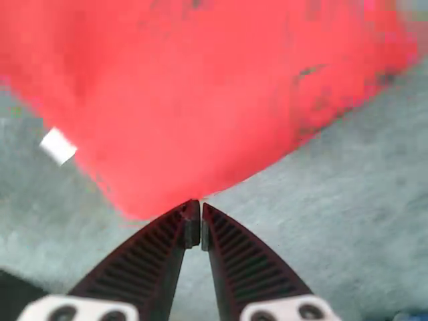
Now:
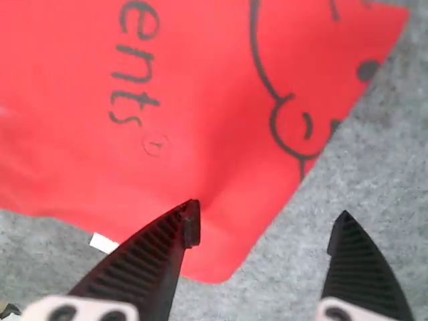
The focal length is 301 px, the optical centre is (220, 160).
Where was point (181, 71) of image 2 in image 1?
[226, 13]
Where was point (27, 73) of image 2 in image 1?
out of view
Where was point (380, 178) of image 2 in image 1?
[343, 183]
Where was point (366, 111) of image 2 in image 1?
[360, 120]
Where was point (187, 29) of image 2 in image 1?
out of view
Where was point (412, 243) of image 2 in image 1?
[342, 251]
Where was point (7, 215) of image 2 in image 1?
out of view
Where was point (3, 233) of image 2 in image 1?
out of view
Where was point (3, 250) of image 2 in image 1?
out of view
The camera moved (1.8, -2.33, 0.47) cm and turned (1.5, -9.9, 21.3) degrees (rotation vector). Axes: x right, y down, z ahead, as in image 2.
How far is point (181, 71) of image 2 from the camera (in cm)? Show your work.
In image 1: (226, 13)
Lens distortion: small
With the camera's turn undone = (226, 13) rotated by (-1.5, 9.9, -21.3) degrees = (225, 20)
Parallax in y = 20 - 71 = -51 px
Pixels from centre = 20 - 160 = -140 px
Depth = (focal length * move down - pixels from centre * move ahead) / parallax = (301 * (-2.33) - (-140) * 0.47) / (-51) = (-701.33 - (-65.8)) / (-51) = -635.53 / (-51) = 12.5 cm
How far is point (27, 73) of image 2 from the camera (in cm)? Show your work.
In image 1: out of view, so can't triangulate
Depth by eye ≈ 12.6 cm
